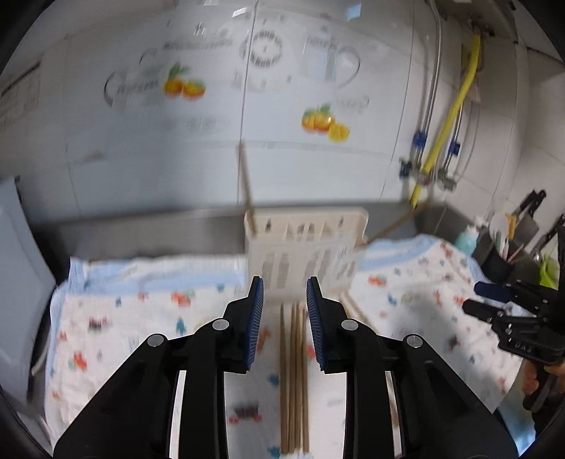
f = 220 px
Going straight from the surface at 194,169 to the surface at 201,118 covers nine centimetres.
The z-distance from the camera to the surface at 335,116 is thirty-five centimetres.
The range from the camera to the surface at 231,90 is twenty-seven centimetres.
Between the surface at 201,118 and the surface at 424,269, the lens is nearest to the surface at 201,118.
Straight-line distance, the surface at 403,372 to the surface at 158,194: thirty-nine centimetres.
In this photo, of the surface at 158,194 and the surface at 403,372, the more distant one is the surface at 158,194.
